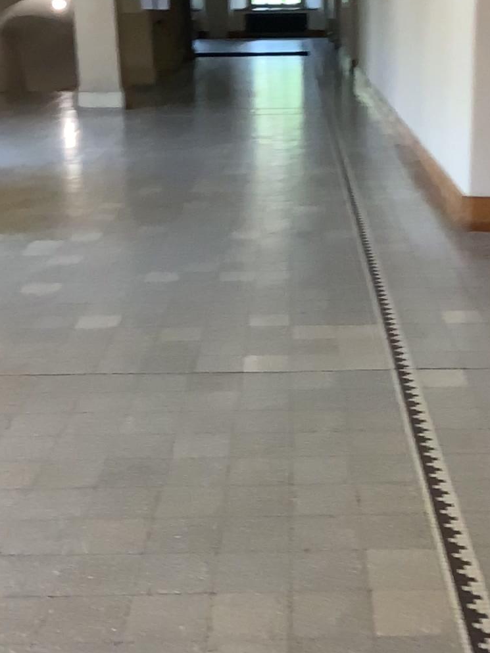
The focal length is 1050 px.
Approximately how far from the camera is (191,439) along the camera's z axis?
3.61 meters

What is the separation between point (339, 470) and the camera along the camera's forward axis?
3358 millimetres

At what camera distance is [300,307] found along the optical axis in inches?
196

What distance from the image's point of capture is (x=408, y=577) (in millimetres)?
2727

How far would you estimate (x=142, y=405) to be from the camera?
391cm

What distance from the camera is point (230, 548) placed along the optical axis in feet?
9.57

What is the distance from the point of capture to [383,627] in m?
2.52

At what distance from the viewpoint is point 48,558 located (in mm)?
2889
